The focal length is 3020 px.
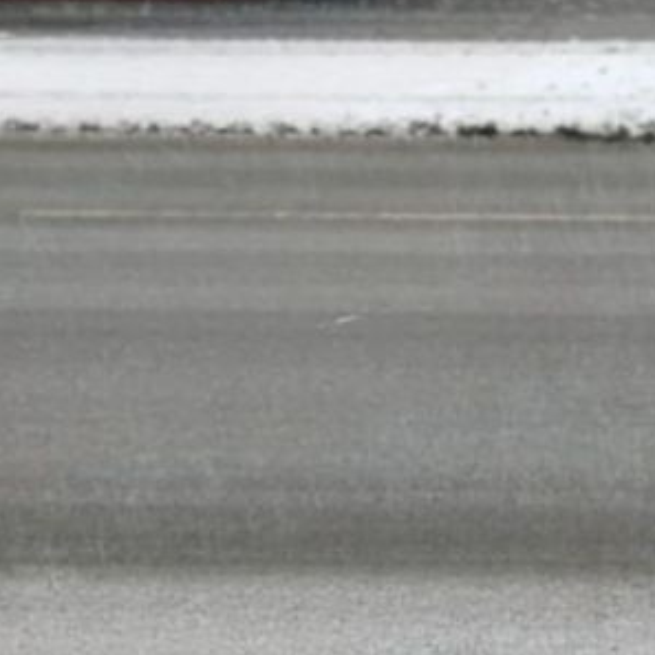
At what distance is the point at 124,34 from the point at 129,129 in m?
5.44

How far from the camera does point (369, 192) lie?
1342cm

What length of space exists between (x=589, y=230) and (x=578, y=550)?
5.31 metres

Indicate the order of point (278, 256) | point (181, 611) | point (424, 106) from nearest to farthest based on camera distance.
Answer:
point (181, 611) → point (278, 256) → point (424, 106)

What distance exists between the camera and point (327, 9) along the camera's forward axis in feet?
72.1

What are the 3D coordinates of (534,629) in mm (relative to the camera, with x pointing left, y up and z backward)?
(-425, -620, -6198)

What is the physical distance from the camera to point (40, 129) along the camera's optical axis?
16026 millimetres

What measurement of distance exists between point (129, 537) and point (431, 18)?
15.5 meters

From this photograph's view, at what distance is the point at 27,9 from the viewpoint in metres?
22.2

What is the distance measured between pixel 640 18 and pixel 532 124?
667 centimetres

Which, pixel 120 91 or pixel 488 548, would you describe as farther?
pixel 120 91

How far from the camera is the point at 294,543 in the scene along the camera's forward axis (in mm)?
6941

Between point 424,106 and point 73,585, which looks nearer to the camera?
point 73,585

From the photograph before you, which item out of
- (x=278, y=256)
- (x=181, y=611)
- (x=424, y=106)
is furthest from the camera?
(x=424, y=106)

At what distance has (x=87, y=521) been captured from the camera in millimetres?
7155

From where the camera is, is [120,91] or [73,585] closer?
[73,585]

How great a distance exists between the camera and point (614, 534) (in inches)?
275

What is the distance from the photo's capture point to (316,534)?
7.02 m

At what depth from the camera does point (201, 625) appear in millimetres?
6272

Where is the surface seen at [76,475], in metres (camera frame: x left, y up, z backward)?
(0.63, -0.37, -7.63)

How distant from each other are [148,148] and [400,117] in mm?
1450

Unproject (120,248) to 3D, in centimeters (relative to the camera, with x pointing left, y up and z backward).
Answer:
(80, 31, -1171)

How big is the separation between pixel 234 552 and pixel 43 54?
13.1m
